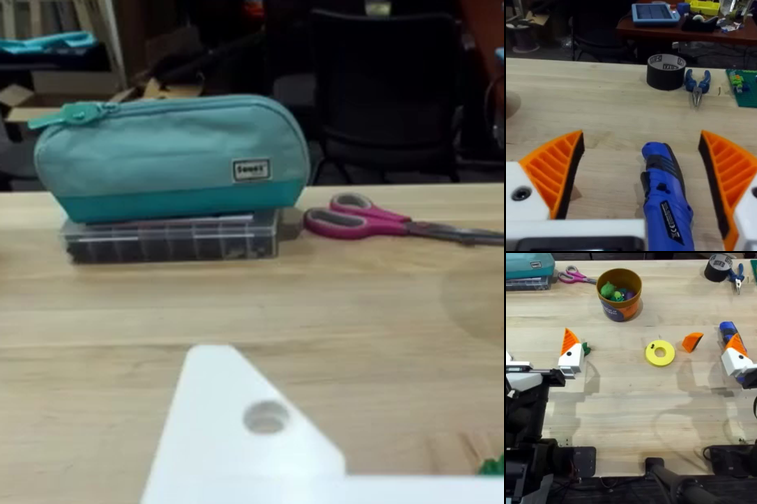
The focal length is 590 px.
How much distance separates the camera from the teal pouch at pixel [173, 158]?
about 21.5 inches

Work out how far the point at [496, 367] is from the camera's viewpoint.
about 15.8 inches

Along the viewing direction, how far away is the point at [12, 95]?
about 131.8 inches

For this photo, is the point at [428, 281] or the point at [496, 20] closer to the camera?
the point at [428, 281]

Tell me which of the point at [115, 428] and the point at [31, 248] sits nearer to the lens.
the point at [115, 428]

